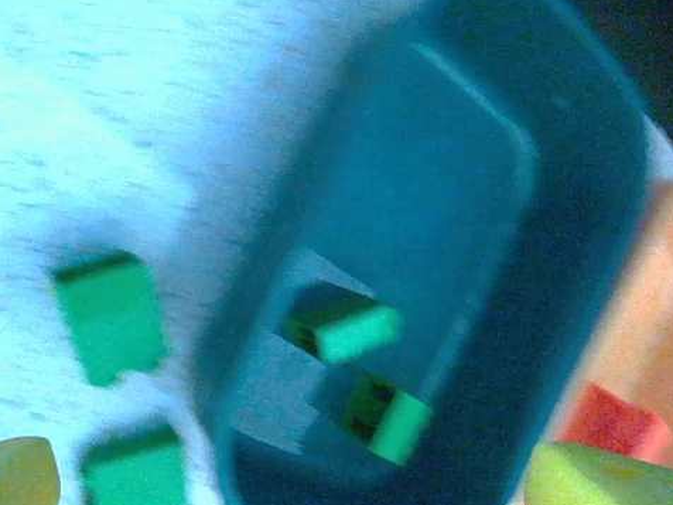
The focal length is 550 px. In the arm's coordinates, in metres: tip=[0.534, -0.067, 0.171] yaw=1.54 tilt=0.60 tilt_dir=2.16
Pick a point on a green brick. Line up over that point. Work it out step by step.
Green brick: pixel (108, 300)
Spot straight below the gripper: (129, 319)
Offset right in the picture ≈ -0.006 m
Offset up in the picture ≈ 0.008 m
Picture right, in the arm's axes = (cos(yaw), sin(yaw)) = (cos(1.54), sin(1.54)) = (0.031, 1.000)
Picture up, in the arm's axes = (-sin(yaw), cos(yaw)) = (-1.000, 0.031)
Move = offset right · picture right + offset up · picture up = -0.006 · (0.031, 1.000) + 0.008 · (-1.000, 0.031) = (-0.008, -0.006) m
Target = tip + move = (0.534, -0.067) + (-0.008, -0.006) = (0.526, -0.073) m
Distance to move = √((-0.008)² + (-0.006)²) = 0.010 m
Lined up to begin with (within 0.02 m)? 0.010 < 0.02, so yes
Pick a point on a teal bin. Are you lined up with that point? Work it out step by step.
Teal bin: pixel (463, 188)
Spot straight below the gripper: (129, 319)
Offset right in the picture ≈ 0.183 m
Offset up in the picture ≈ 0.047 m
Picture right, in the arm's axes = (cos(yaw), sin(yaw)) = (cos(1.54), sin(1.54)) = (0.031, 1.000)
Picture up, in the arm's axes = (-sin(yaw), cos(yaw)) = (-1.000, 0.031)
Move = offset right · picture right + offset up · picture up = 0.183 · (0.031, 1.000) + 0.047 · (-1.000, 0.031) = (-0.041, 0.184) m
Target = tip + move = (0.534, -0.067) + (-0.041, 0.184) = (0.493, 0.117) m
Distance to move = √((-0.041)² + 0.184²) = 0.189 m
Lined up (within 0.02 m)? 0.189 ≥ 0.02, so no
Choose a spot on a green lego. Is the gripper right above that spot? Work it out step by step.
Green lego: pixel (388, 418)
Spot straight below the gripper: (129, 319)
Offset right in the picture ≈ 0.120 m
Offset up in the picture ≈ -0.061 m
Picture right, in the arm's axes = (cos(yaw), sin(yaw)) = (cos(1.54), sin(1.54)) = (0.031, 1.000)
Picture up, in the arm's axes = (-sin(yaw), cos(yaw)) = (-1.000, 0.031)
Move = offset right · picture right + offset up · picture up = 0.120 · (0.031, 1.000) + (-0.061) · (-1.000, 0.031) = (0.065, 0.118) m
Target = tip + move = (0.534, -0.067) + (0.065, 0.118) = (0.599, 0.051) m
Distance to move = √(0.065² + 0.118²) = 0.135 m
Lined up (within 0.02 m)? 0.135 ≥ 0.02, so no
